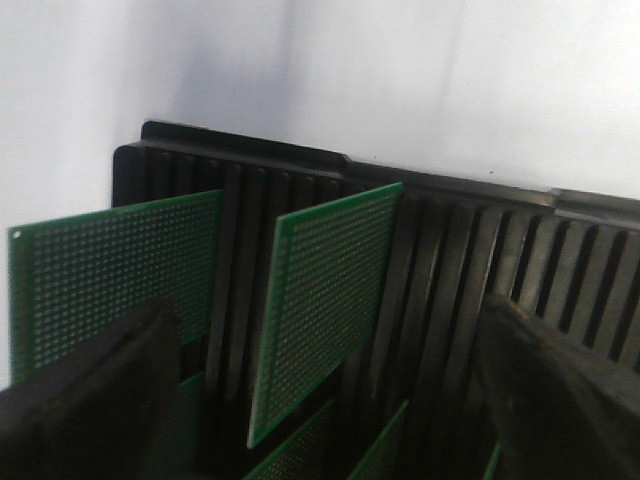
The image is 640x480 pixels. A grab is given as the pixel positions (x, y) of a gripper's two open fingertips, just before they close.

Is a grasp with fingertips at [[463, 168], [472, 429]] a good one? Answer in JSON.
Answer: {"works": false, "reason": "misses"}

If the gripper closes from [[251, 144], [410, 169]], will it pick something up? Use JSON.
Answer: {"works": false, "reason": "slips"}

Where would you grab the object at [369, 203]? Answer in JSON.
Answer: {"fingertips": [[291, 423], [350, 171]]}

